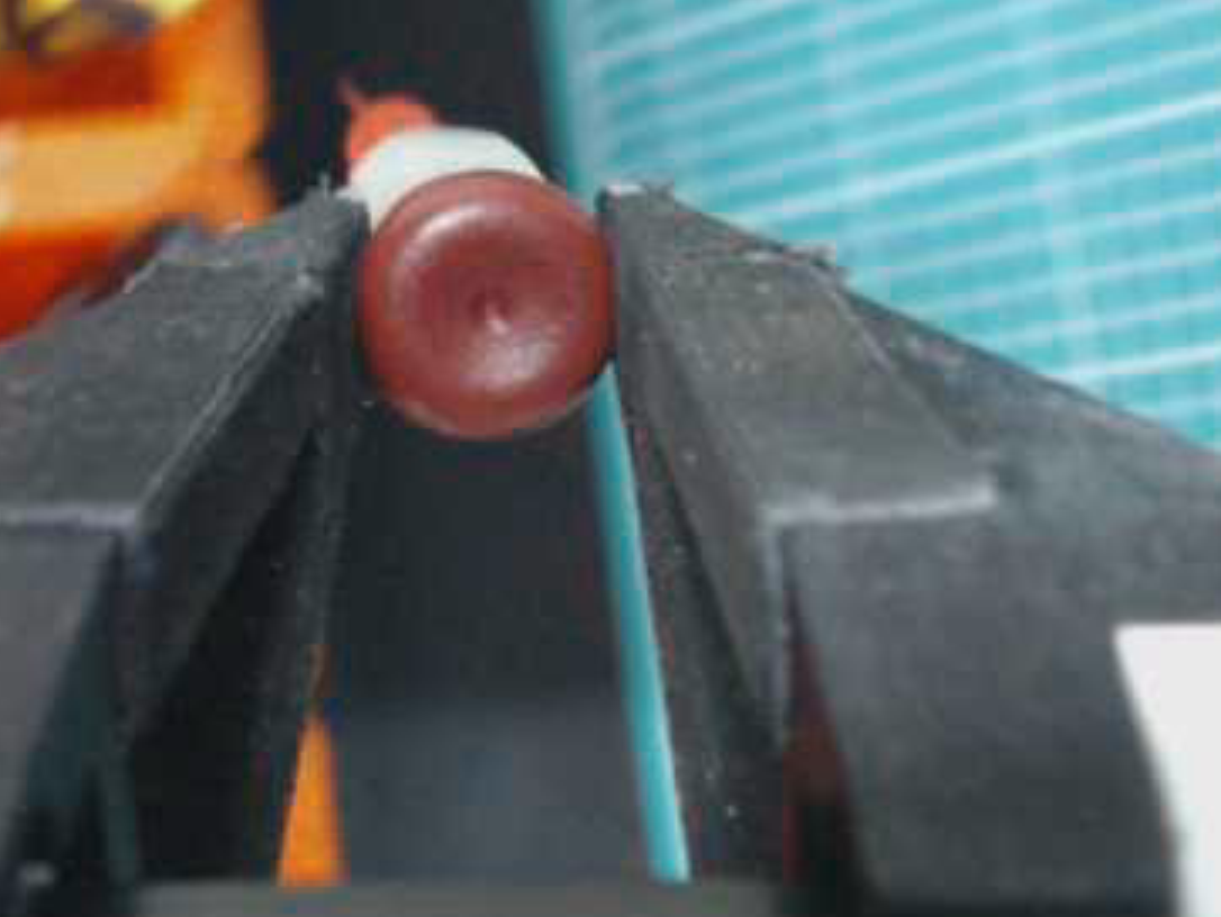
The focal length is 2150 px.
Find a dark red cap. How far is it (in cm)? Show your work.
Pixel: (487, 268)
Opposite edges: (485, 173), (485, 436)
Size in the image = 436 - 173 = 263 px
Physical size ≈ 1.8 cm
Distance = focal length * physical size / size in the image = 2150 * 1.8 / 263 = 14.7 cm
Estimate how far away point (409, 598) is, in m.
0.59
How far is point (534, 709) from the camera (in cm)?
55.9
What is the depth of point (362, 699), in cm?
60.2
